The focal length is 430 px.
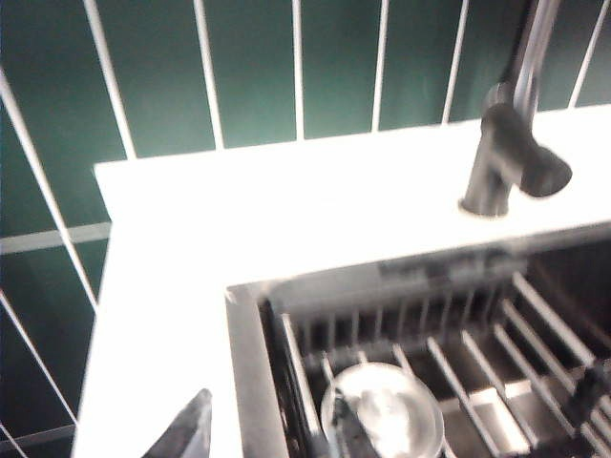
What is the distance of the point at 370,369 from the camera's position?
0.340 metres

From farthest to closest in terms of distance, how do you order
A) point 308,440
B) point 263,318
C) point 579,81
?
point 579,81
point 263,318
point 308,440

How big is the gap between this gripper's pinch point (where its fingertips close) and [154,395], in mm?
197

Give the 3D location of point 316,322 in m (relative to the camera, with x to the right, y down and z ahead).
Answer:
(0.002, 0.071, 0.332)

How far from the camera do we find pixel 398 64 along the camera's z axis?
0.407 m

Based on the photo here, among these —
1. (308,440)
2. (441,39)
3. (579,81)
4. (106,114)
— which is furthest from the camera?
(579,81)

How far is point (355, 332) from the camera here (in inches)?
13.81

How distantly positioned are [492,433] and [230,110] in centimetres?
33.7

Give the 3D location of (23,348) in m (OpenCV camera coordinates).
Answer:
(-0.319, 0.131, 0.478)

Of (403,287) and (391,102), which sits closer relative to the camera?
(403,287)

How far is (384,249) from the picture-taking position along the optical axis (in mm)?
382

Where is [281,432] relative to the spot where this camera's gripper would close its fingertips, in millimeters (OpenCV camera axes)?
(-9, 74, 144)

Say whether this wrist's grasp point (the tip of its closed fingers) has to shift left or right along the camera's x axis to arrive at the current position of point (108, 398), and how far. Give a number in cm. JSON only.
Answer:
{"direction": "left", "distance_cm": 11.3}

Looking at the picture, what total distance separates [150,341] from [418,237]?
24.0cm

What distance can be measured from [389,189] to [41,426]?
0.531 m

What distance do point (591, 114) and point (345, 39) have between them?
12.30 inches

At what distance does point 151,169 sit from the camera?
0.395 metres

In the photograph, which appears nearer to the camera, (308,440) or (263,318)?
(308,440)

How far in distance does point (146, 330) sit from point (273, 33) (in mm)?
258

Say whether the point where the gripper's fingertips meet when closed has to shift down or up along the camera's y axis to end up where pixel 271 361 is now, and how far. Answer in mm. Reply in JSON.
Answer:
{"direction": "down", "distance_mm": 49}

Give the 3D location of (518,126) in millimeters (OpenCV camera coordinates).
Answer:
(169, -85, 358)

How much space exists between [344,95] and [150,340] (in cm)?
27.1

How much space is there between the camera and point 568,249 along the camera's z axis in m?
0.391

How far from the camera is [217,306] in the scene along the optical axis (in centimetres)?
32.3

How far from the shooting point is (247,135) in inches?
16.09

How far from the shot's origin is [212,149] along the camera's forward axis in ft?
1.334
